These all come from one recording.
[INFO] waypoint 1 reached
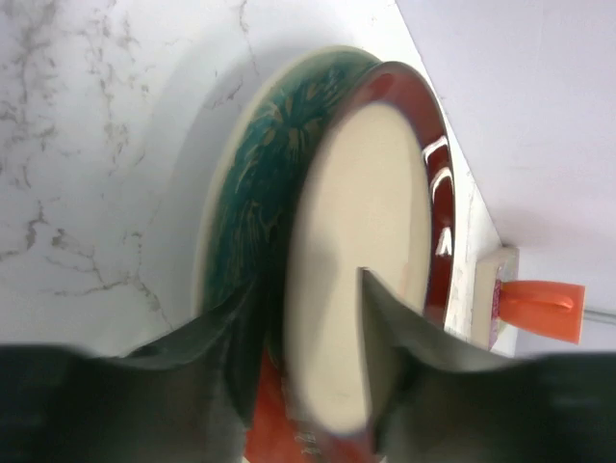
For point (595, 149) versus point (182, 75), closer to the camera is point (182, 75).
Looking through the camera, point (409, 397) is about 6.4 cm away.
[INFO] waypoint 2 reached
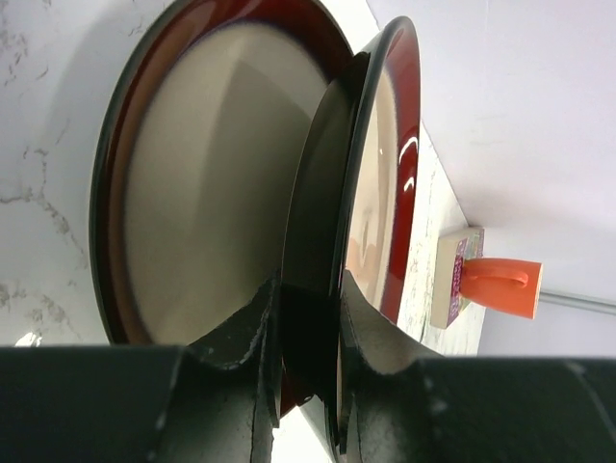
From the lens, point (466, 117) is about 39.6 cm away.
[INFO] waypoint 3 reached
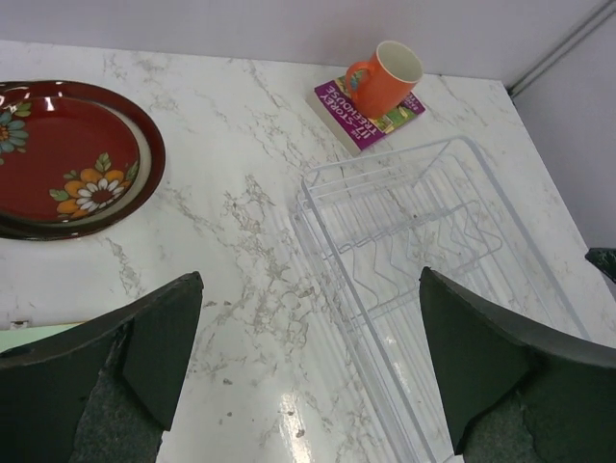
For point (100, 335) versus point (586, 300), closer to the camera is point (100, 335).
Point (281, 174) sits 56.3 cm from the camera.
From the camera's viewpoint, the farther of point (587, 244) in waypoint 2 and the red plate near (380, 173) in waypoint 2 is point (587, 244) in waypoint 2.
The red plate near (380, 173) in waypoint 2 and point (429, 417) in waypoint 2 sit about 21.2 cm from each other.
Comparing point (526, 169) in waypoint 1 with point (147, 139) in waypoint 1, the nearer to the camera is point (147, 139) in waypoint 1.
